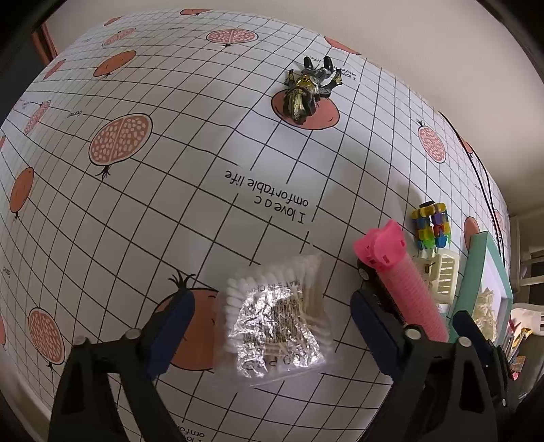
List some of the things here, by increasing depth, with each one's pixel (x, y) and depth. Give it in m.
pink plastic bottle: [383, 249]; 0.108 m
cotton swab pack: [276, 325]; 0.110 m
black and gold figurine: [301, 98]; 0.142 m
white plastic basket: [440, 270]; 0.144 m

